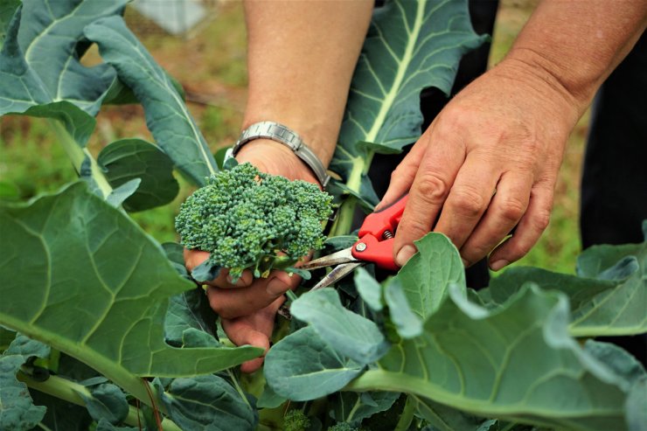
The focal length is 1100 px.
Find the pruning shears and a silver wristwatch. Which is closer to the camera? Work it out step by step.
Pruning shears: at (365, 246), depth ~ 82.7 cm
Silver wristwatch: at (285, 140), depth ~ 91.1 cm
Compare the depths: 82.7 < 91.1
Closer: pruning shears
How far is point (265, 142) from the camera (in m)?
0.91
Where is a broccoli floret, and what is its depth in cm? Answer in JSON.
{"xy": [253, 219], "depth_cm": 76.4}
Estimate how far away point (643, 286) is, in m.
0.74
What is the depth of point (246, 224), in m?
0.76
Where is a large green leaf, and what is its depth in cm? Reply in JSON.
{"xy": [154, 97], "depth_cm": 91.7}
